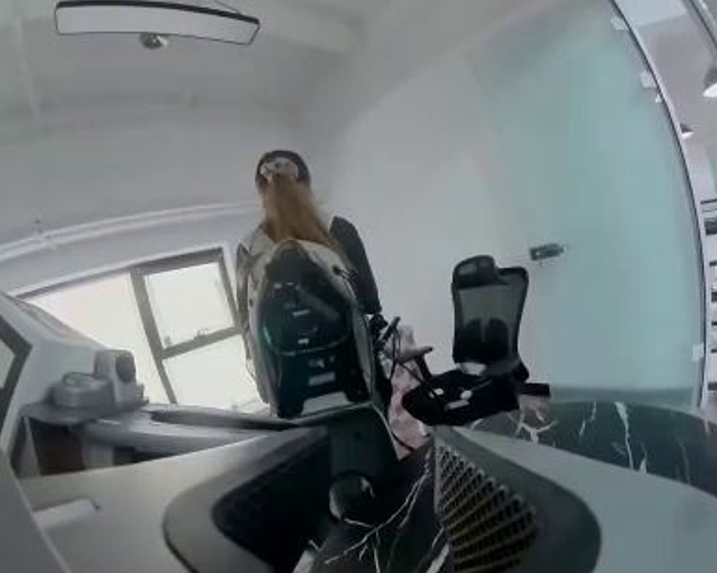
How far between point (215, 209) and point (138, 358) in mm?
1642

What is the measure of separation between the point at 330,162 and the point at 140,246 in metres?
2.026

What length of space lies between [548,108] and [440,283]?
1323mm

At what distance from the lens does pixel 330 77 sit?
2527 millimetres

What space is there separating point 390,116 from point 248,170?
1480mm

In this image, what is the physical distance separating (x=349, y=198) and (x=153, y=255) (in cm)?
197.2

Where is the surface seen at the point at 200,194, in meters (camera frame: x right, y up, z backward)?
(-1.441, 0.832, -2.349)

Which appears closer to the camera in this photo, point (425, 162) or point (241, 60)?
point (425, 162)

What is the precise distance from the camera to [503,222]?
155.7 centimetres

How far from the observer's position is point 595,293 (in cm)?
122.4

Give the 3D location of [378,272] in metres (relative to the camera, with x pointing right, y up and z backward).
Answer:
(0.178, 0.124, -2.460)

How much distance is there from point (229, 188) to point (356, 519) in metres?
2.761

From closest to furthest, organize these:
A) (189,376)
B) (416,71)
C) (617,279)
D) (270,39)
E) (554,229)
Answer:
(617,279) < (554,229) < (416,71) < (270,39) < (189,376)

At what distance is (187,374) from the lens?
2633mm

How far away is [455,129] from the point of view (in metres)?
1.664

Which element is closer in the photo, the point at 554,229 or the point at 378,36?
the point at 554,229

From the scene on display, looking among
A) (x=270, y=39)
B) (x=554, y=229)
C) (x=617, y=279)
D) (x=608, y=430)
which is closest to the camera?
(x=608, y=430)

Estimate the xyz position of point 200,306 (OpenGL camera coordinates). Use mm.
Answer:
(-1676, -199, -2803)

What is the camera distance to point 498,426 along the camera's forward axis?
1.929 ft

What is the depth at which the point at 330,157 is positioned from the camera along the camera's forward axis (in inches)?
107.30

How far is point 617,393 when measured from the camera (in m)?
1.183

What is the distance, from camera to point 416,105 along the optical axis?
1.852 m
